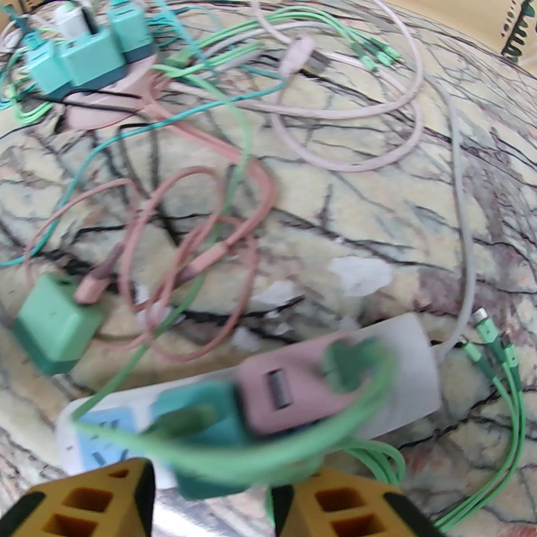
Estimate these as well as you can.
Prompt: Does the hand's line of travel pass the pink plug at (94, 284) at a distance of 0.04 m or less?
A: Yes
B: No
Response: B

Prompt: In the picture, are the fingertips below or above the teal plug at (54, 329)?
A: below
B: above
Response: A

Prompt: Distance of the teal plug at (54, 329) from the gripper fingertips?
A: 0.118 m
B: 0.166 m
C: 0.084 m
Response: A

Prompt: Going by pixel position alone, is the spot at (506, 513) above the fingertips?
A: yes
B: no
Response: B

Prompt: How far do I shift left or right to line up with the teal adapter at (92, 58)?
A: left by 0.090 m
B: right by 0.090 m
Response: A

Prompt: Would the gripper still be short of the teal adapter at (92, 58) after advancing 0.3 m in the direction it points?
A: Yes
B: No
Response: B

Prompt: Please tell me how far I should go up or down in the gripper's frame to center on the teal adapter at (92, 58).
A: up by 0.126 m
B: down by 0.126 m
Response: A

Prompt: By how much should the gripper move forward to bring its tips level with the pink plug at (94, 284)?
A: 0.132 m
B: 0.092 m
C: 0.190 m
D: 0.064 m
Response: B

